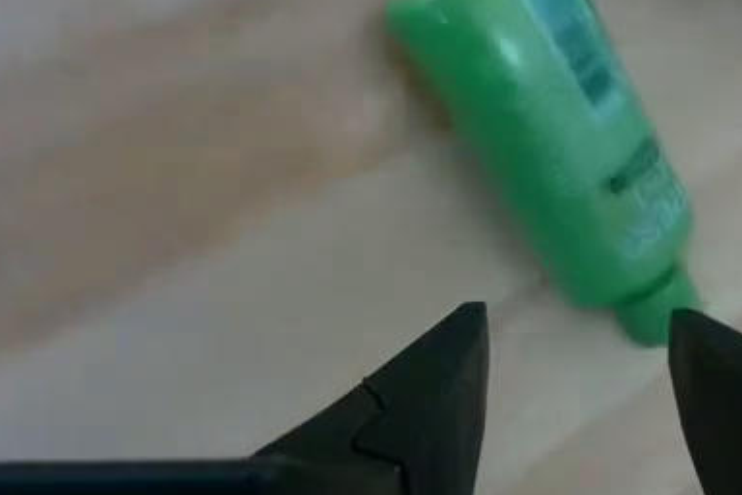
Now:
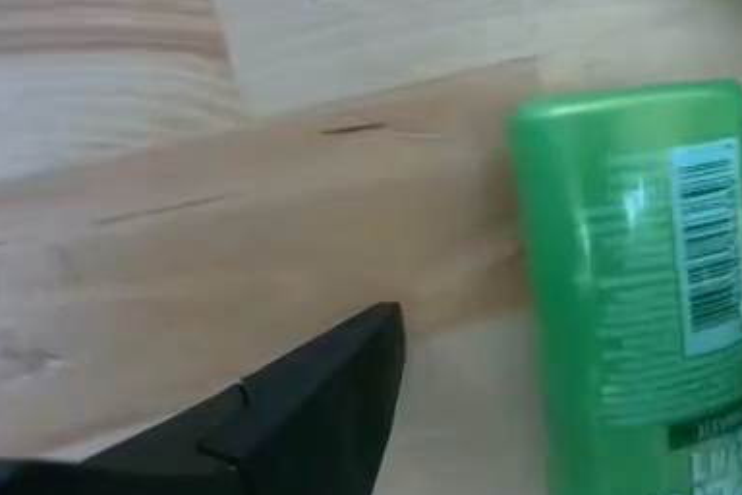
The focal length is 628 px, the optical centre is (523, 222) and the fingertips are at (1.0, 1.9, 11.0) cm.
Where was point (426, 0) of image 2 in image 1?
out of view
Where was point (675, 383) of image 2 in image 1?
[599, 149]
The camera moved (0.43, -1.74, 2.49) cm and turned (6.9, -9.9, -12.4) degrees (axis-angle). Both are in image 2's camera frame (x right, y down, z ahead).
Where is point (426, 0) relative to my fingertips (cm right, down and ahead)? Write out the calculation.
In image 1: out of view, so can't triangulate
Depth by eye ≈ 10.3 cm
Right of the camera = (x - centre x) × depth / focal length = (426 - 523) × 10.3 / 628 = -1.6 cm
Down from the camera = (y - centre y) × depth / focal length = (0 - 222) × 10.3 / 628 = -3.6 cm
Offset = (right, down, depth) - fingertips = (-1.6, -3.6, 10.3) - (1.0, 1.9, 11.0) = (-2.6, -5.5, -0.7) cm
Would the fingertips close on that exact spot? no
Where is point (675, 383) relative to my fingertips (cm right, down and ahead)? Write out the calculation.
In image 1: (599, 149)
Lens distortion: small
With the camera's turn undone = (599, 149) rotated by (-6.9, 9.9, 12.4) degrees = (717, 254)
Disparity in y = 254 - 383 = -129 px
Pixels from centre = 254 - 222 = 32 px
Depth = (focal length × move down - pixels from centre × move ahead) / disparity = (628 × (-1.74) - 32 × 2.49) / (-129) = (-1092.72 - 79.68) / (-129) = -1172.4 / (-129) = 9.1 cm
Right of the camera = (x - centre x) × depth / focal length = (675 - 523) × 9.1 / 628 = 2.2 cm
Down from the camera = (y - centre y) × depth / focal length = (383 - 222) × 9.1 / 628 = 2.3 cm
Offset = (right, down, depth) - fingertips = (2.2, 2.3, 9.1) - (1.0, 1.9, 11.0) = (1.2, 0.4, -1.9) cm
Would the fingertips close on that exact spot? yes
